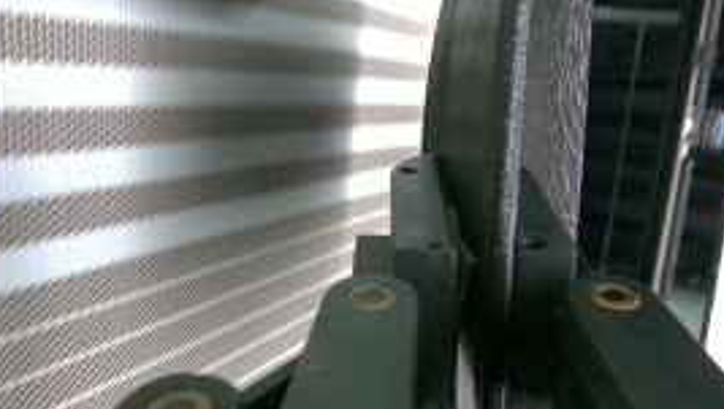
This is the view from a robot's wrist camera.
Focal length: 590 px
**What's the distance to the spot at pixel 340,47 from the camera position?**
I'd say 9.8 inches.

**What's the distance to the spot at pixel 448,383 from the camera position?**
I'd say 3.2 inches.

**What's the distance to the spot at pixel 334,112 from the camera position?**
I'd say 10.0 inches.

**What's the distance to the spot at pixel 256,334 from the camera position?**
I'd say 9.5 inches.

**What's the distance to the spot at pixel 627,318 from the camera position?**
I'd say 2.6 inches.

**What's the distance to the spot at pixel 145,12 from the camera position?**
I'd say 6.6 inches.

